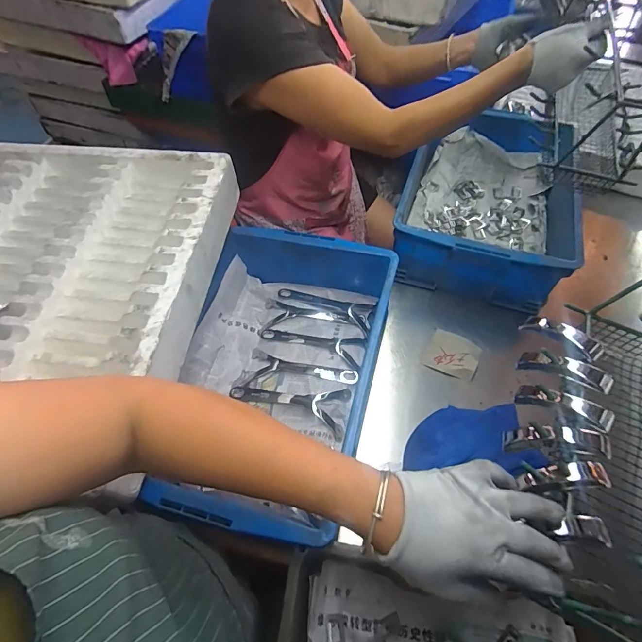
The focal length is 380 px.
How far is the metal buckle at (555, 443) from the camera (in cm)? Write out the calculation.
Endpoints: (503, 437), (610, 444)
Real size ≈ 10.6 cm
Size in the image = sqrt((610 - 503)^2 + (444 - 437)^2) = 107 px
Depth = focal length * real size / size in the image = 380 * 10.6 / 107 = 37.6 cm
